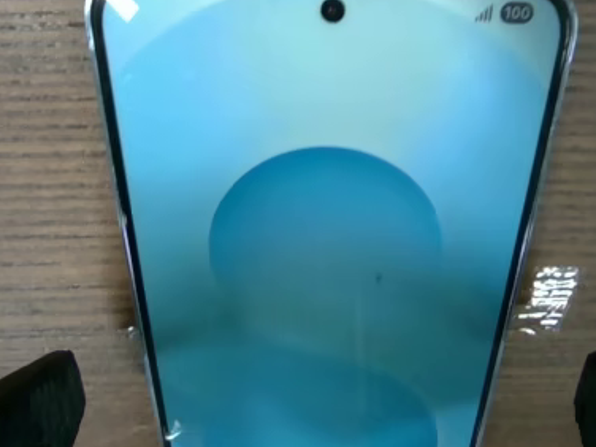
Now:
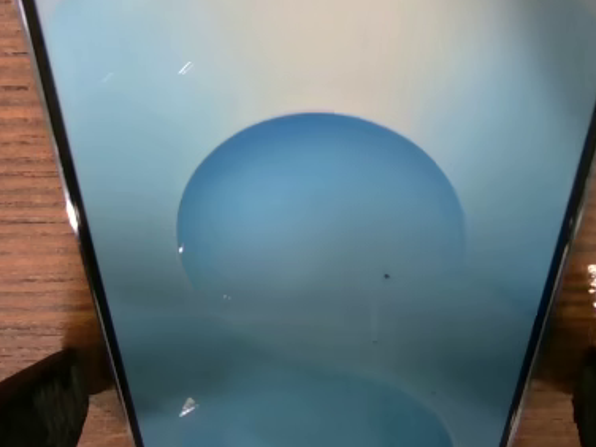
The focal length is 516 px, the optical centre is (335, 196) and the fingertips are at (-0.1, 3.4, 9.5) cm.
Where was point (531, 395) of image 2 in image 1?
[501, 382]
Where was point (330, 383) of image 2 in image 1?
[331, 371]
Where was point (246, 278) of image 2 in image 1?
[262, 280]
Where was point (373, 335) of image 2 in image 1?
[364, 329]
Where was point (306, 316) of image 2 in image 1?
[312, 312]
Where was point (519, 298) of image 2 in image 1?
[486, 295]
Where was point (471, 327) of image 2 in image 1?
[448, 320]
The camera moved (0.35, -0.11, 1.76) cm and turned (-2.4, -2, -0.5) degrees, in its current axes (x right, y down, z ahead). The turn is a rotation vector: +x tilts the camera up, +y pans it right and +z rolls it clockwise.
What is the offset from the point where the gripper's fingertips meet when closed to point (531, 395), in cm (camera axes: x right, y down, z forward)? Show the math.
Match in image 1: (501, 382)
Lens distortion: small
Without the rotation = (501, 382) rotated by (2.4, 2, 0.5) degrees = (517, 361)
Disparity in y = 361 - 395 = -34 px
Pixels from centre = 361 - 196 = 165 px
Depth = (focal length * move down - pixels from centre * move ahead) / disparity = (516 * (-0.11) - 165 * 1.76) / (-34) = (-56.76 - 290.4) / (-34) = -347.16 / (-34) = 10.2 cm
Right of the camera = (x - centre x) * depth / focal length = (531 - 335) * 10.2 / 516 = 3.9 cm
Down from the camera = (y - centre y) * depth / focal length = (395 - 196) * 10.2 / 516 = 3.9 cm
Offset = (right, down, depth) - fingertips = (3.9, 3.9, 10.2) - (-0.1, 3.4, 9.5) = (4.0, 0.5, 0.7) cm
Between the fingers? maybe
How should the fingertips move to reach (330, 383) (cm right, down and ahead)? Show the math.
Match in image 1: (331, 371)
Lens distortion: small
Without the rotation = (331, 371) rotated by (2.4, 2, 0.5) degrees = (348, 347)
Disparity in y = 347 - 383 = -36 px
Pixels from centre = 347 - 196 = 151 px
Depth = (focal length * move down - pixels from centre * move ahead) / disparity = (516 * (-0.11) - 151 * 1.76) / (-36) = (-56.76 - 265.76) / (-36) = -322.52 / (-36) = 9.0 cm
Right of the camera = (x - centre x) * depth / focal length = (330 - 335) * 9.0 / 516 = -0.1 cm
Down from the camera = (y - centre y) * depth / focal length = (383 - 196) * 9.0 / 516 = 3.3 cm
Offset = (right, down, depth) - fingertips = (-0.1, 3.3, 9.0) - (-0.1, 3.4, 9.5) = (0.0, -0.1, -0.5) cm
Between the fingers? yes
